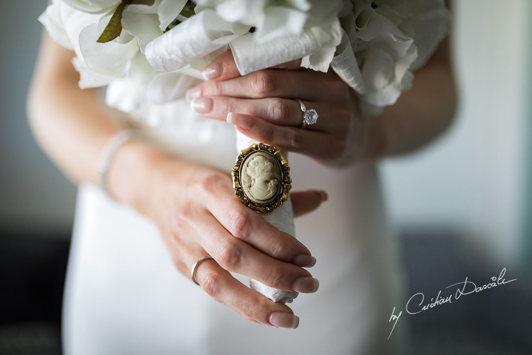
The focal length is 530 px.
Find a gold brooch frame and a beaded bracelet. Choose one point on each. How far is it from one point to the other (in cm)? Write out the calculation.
Gold brooch frame: pixel (283, 181), depth ≈ 28.7 cm
Beaded bracelet: pixel (112, 153), depth ≈ 46.9 cm
Offset in the image plane ≈ 14.7 cm
Depth offset = 46.9 − 28.7 = 18.2 cm
Total distance = √(offset in the image plane² + depth offset²) = √(14.7² + 18.2²) = 23.4 cm
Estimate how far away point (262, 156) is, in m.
0.284
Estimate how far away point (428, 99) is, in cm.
51.7
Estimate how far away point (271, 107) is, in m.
0.299
